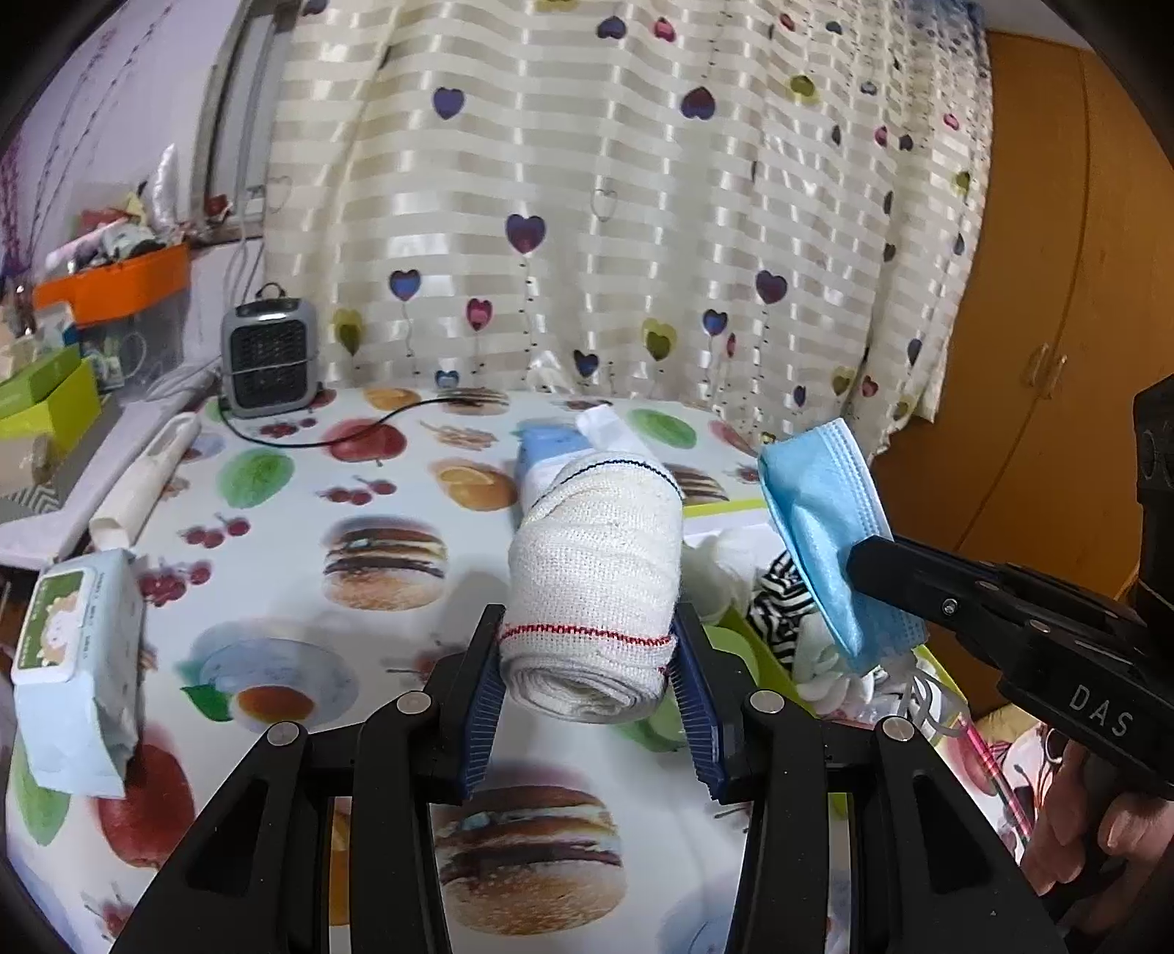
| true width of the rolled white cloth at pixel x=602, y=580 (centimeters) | 4 |
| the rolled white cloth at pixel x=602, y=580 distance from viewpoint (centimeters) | 10 |
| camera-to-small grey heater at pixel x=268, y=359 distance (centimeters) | 40 |
